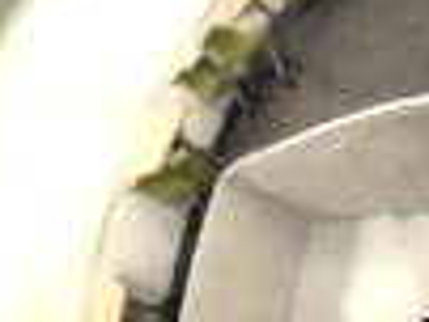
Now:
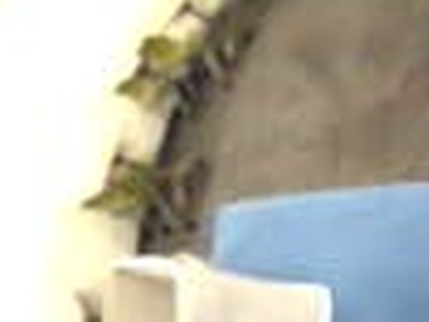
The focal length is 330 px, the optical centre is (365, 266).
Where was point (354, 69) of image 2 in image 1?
out of view
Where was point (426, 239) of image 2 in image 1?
out of view
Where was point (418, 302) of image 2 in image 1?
out of view
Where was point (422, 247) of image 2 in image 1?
out of view
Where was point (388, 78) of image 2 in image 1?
out of view
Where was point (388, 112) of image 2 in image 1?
out of view
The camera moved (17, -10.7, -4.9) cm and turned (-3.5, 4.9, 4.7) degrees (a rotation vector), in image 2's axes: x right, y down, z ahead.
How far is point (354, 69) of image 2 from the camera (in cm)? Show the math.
Same point in image 1: out of view, so can't triangulate
Depth ≈ 148.7 cm
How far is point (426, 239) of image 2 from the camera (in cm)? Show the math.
Same point in image 1: out of view, so can't triangulate
Depth ≈ 30.9 cm
